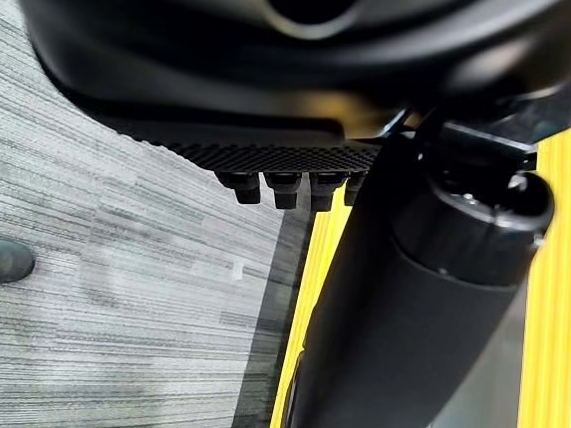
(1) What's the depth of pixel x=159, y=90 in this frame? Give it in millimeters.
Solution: The range from the camera to pixel x=159, y=90 is 57mm.
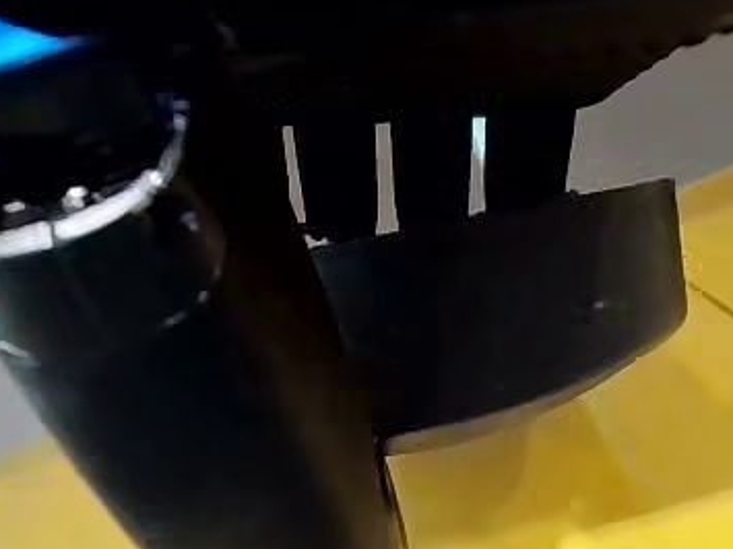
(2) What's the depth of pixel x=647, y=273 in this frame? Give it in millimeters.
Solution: The range from the camera to pixel x=647, y=273 is 101mm.
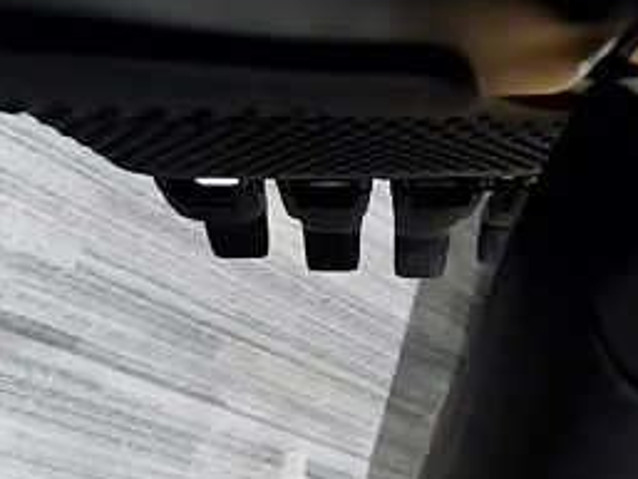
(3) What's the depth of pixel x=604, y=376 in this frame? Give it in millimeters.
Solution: The range from the camera to pixel x=604, y=376 is 63mm.
